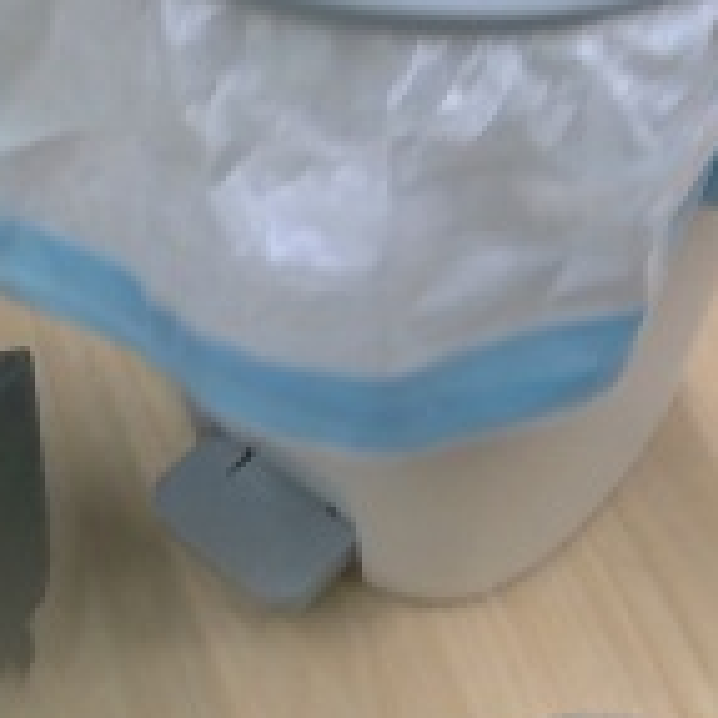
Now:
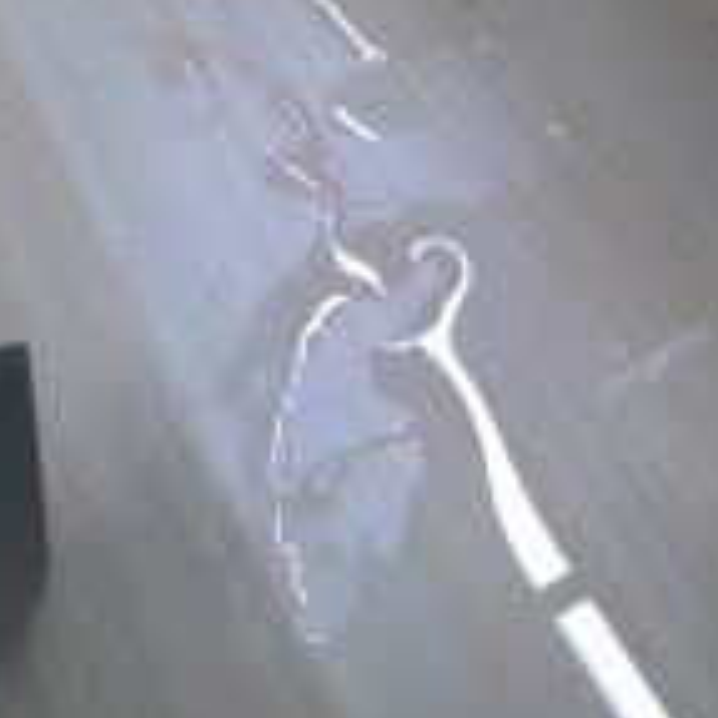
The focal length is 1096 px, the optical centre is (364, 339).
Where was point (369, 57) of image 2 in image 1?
out of view
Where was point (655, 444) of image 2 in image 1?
out of view
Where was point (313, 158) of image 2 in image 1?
out of view
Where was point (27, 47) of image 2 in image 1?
out of view
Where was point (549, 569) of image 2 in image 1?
out of view
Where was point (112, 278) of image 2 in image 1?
out of view
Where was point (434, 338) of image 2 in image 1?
out of view
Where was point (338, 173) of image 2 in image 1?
out of view
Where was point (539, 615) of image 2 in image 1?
out of view
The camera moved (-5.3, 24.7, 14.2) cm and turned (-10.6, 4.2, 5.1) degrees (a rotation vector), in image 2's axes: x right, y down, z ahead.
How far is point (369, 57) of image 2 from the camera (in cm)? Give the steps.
Same point in image 1: out of view, so can't triangulate
Depth by eye ≈ 13.4 cm
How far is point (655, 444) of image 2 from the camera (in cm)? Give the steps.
Same point in image 1: out of view, so can't triangulate
Depth by eye ≈ 10.9 cm
